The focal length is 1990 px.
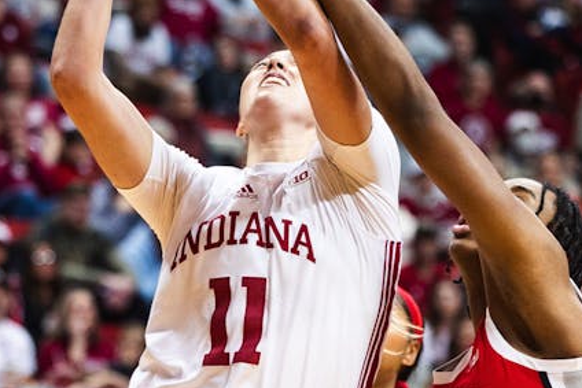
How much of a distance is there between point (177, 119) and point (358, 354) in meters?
8.48

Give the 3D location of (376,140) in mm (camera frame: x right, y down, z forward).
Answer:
(208, -130, 4834)

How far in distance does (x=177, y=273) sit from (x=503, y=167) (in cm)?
986

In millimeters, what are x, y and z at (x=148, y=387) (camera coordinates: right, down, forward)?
(-345, 471, 4847)

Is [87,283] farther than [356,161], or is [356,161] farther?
[87,283]

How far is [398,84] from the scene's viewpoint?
14.0 ft

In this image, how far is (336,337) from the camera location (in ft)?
15.7

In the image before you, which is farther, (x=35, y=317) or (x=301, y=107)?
(x=35, y=317)

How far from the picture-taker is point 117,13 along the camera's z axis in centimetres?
1488

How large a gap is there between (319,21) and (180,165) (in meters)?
0.74

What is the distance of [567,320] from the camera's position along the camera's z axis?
4.12 m

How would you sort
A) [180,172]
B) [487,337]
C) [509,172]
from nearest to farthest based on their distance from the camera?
[487,337] → [180,172] → [509,172]

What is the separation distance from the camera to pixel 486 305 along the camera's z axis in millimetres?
4333

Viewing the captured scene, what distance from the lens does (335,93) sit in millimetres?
4630

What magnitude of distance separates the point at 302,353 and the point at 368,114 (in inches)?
23.3

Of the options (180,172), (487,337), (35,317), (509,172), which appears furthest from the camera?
(509,172)

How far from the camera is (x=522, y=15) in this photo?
17100 millimetres

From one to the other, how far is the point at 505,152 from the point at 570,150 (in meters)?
1.10

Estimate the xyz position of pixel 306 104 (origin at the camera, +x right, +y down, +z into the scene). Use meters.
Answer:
(0.04, -0.23, 5.14)

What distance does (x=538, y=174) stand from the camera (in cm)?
1398

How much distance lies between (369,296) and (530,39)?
40.5ft

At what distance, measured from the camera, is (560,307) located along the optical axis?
13.5 feet

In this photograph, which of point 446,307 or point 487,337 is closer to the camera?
point 487,337
